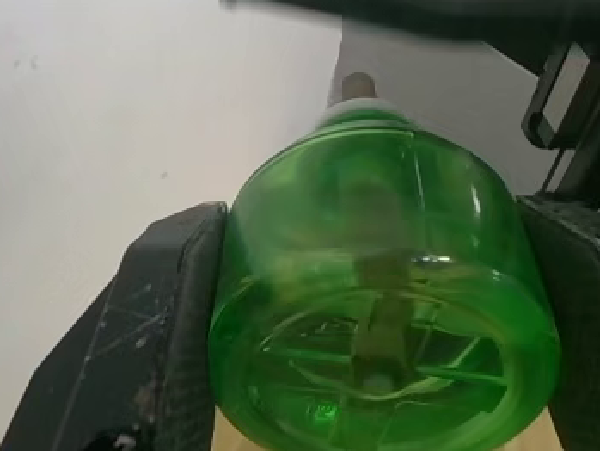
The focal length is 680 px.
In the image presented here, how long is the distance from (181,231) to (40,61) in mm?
206

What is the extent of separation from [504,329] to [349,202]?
23 millimetres

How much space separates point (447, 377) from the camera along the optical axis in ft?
0.275

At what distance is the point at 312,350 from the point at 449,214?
23mm

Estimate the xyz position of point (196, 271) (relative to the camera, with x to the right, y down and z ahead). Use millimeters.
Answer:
(-12, 5, 80)

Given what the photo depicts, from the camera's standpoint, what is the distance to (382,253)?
7.4 cm

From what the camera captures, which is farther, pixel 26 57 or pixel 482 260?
pixel 26 57

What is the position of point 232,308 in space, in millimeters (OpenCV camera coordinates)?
(-8, 9, 79)

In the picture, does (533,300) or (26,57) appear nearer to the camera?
(533,300)

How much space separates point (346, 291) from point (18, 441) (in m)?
0.035

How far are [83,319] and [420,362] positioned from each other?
3.9 cm

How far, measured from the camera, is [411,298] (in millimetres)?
75

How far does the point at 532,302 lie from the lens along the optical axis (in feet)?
0.249

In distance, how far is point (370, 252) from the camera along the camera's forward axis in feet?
0.244

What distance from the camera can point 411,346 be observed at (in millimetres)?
80

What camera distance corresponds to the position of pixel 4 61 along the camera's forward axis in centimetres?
24.6

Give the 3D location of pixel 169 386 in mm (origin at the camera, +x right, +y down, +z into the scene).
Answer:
(-12, 15, 66)

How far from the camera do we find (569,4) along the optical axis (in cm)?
8.6

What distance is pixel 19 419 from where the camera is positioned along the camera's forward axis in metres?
0.065

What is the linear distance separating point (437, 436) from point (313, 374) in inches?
0.83

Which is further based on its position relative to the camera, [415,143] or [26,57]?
[26,57]
